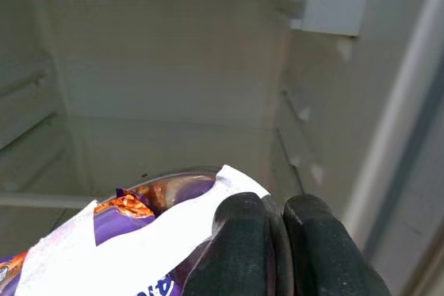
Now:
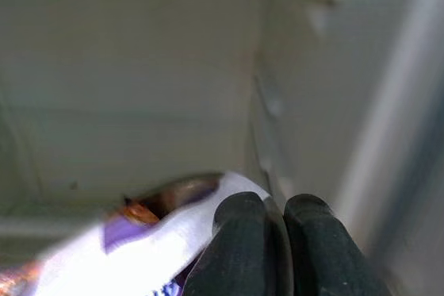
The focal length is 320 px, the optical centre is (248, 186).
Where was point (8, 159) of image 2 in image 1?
[69, 159]
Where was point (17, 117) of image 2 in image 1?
[79, 123]
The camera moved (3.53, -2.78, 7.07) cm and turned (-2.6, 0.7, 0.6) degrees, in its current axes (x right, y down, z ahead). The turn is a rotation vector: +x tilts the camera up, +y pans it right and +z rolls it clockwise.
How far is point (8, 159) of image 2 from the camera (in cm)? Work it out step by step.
In image 1: (69, 159)
Lens distortion: small
Without the rotation = (69, 159) rotated by (2.6, -0.7, -0.6) degrees = (63, 146)
Disparity in x = 63 - 8 = 55 px
Pixels from centre = 63 - 248 = -185 px
Depth = (focal length · move right - pixels from centre · move ahead) / disparity = (320 · 3.53 - (-185) · 7.07) / 55 = (1129.6 - (-1307.95)) / 55 = 2437.55 / 55 = 44.3 cm
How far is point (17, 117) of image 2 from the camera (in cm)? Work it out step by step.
In image 1: (79, 123)
Lens distortion: small
Without the rotation = (79, 123) rotated by (2.6, -0.7, -0.6) degrees = (72, 109)
Disparity in x = 72 - 17 = 55 px
Pixels from centre = 72 - 248 = -176 px
Depth = (focal length · move right - pixels from centre · move ahead) / disparity = (320 · 3.53 - (-176) · 7.07) / 55 = (1129.6 - (-1244.32)) / 55 = 2373.92 / 55 = 43.2 cm
